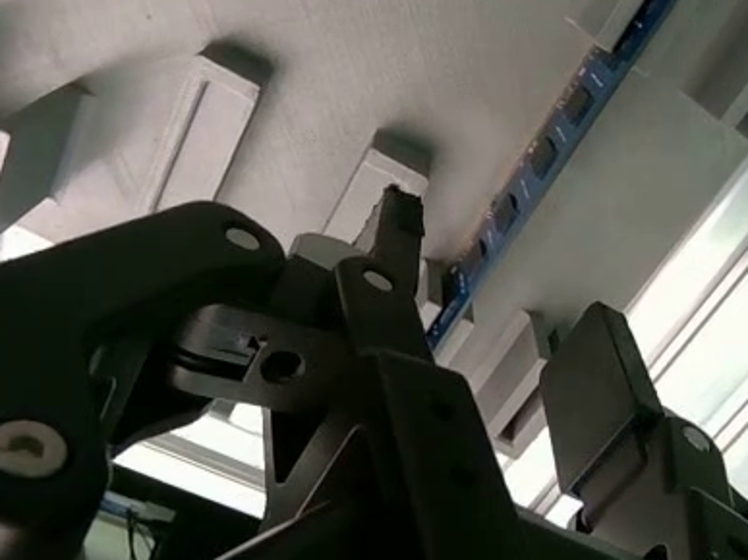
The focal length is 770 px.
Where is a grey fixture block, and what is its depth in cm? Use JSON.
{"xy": [223, 84], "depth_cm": 18.5}
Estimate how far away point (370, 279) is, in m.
0.12
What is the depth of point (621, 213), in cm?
21.5
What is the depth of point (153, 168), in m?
0.20
